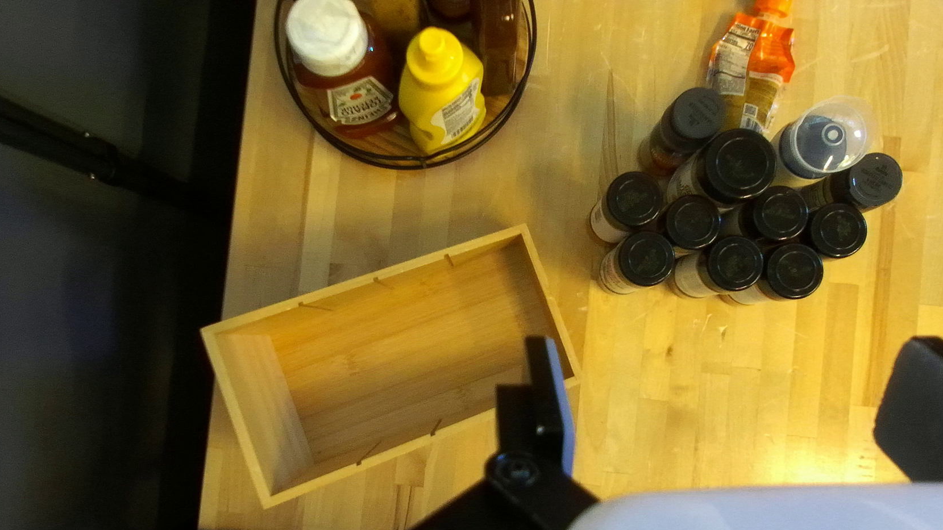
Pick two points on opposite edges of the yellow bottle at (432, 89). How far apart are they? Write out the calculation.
True size ≈ 6.6 cm
Edge pixels: (398, 92), (479, 87)
Size in pixels = √((479 - 398)² + (92 - 87)²) = 81 px
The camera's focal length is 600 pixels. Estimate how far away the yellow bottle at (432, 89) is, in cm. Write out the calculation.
Distance from the camera = focal length · true size / size in pixels = 600 · 6.6 / 81 = 48.9 cm
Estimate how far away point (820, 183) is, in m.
0.48
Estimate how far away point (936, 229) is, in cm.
56.7
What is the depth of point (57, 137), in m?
0.56
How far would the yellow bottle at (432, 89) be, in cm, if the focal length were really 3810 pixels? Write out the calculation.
Distance from the camera = focal length · true size / size in pixels = 3810 · 6.6 / 81 = 310.4 cm
